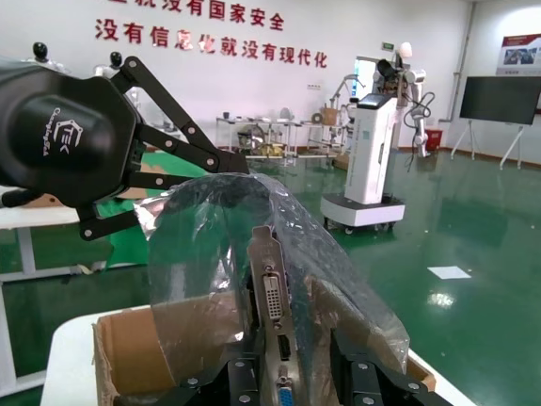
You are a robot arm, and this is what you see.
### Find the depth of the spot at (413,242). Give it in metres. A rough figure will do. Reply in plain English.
3.2 metres from the camera.

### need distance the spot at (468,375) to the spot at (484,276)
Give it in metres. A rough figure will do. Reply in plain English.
Around 1.2 metres.

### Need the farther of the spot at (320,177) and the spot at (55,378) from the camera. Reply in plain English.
The spot at (320,177) is farther.

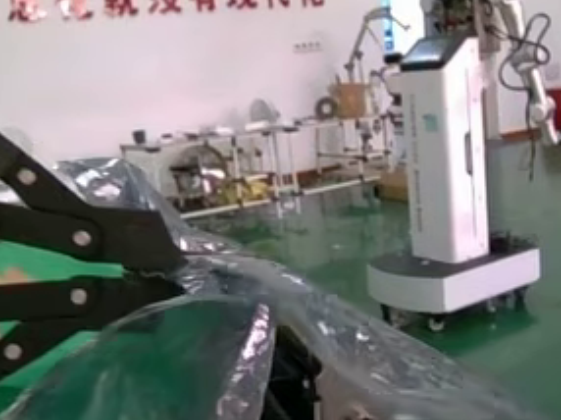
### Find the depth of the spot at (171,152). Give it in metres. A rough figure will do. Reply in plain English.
5.9 metres from the camera.

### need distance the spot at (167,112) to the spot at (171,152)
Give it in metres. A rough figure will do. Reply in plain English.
Around 0.4 metres.

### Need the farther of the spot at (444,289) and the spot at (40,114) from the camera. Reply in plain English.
The spot at (40,114) is farther.

